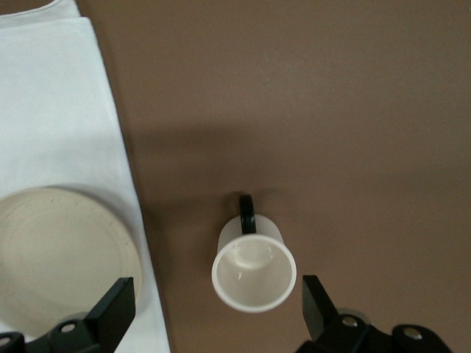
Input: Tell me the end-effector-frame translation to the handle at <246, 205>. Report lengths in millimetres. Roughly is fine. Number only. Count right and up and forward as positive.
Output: (+23, +4, +189)
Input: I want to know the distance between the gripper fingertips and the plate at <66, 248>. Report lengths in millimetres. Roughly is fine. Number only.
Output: 322
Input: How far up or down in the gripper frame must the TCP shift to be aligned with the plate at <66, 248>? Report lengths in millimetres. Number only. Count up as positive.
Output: -64
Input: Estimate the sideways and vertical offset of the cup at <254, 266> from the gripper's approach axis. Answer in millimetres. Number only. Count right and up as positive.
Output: (+37, -91)
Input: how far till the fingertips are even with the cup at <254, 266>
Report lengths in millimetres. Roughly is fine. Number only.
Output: 225
